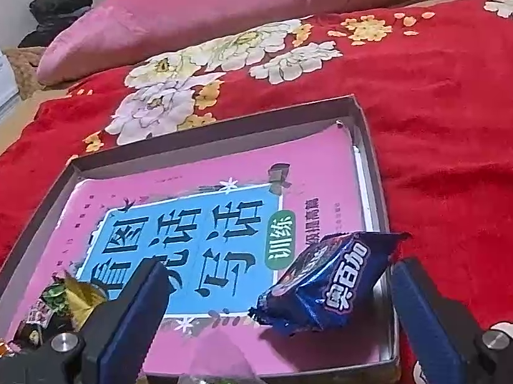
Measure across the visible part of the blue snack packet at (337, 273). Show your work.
True span ≈ 6.6 cm
Endpoints: (281, 332), (378, 232)
Apparent span = √((378 − 281)² + (332 − 232)²) = 139 px
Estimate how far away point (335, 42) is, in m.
0.459
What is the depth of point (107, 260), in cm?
27.8
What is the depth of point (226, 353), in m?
0.148
